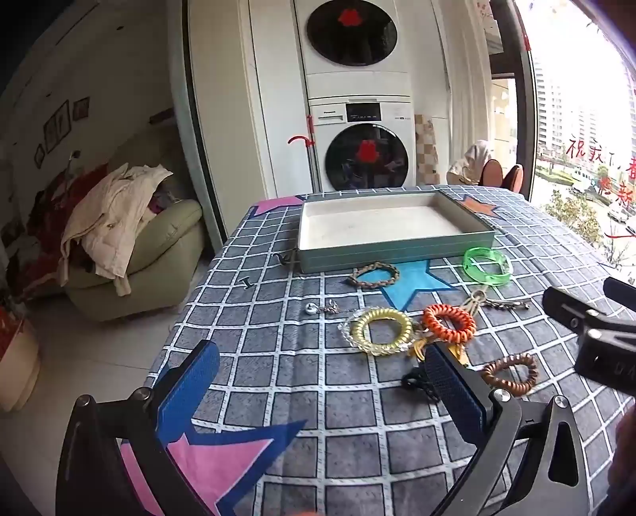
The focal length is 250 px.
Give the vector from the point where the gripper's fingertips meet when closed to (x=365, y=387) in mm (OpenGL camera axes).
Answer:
(36, -58, -47)

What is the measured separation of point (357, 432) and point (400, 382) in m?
0.06

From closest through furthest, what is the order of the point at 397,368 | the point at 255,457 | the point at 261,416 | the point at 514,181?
the point at 255,457
the point at 261,416
the point at 397,368
the point at 514,181

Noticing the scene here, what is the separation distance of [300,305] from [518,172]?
44.35 inches

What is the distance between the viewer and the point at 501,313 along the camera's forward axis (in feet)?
0.69

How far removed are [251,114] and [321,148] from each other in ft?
1.56

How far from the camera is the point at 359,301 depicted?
0.26m

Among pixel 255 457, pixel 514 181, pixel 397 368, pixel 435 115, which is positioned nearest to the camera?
pixel 255 457

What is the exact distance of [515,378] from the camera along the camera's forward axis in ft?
0.49

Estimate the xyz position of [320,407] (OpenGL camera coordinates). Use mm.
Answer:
(0, -104, -167)

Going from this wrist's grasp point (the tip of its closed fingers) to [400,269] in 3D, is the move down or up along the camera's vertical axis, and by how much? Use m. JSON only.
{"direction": "up", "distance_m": 0.037}

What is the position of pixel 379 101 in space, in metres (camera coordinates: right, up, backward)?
(0.325, 0.943, -1.093)

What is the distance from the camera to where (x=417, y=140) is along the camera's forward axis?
1.27 metres

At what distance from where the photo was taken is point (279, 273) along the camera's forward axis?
332 millimetres

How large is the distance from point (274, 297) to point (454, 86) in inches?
59.21

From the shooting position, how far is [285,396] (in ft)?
0.59

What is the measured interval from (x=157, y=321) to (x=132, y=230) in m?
0.52

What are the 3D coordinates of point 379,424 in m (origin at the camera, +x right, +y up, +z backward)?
(0.042, -0.110, -0.149)

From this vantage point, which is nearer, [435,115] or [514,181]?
[514,181]

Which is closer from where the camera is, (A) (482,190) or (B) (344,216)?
(B) (344,216)

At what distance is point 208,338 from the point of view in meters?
0.24

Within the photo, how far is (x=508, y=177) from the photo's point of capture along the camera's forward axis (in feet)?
2.63

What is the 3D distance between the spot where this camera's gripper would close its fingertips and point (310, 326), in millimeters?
113

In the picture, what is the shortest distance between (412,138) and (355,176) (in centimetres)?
42.8

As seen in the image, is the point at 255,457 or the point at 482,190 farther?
the point at 482,190

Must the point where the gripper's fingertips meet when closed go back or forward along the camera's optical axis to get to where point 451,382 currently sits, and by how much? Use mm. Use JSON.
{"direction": "back", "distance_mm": 51}

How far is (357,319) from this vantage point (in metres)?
0.23
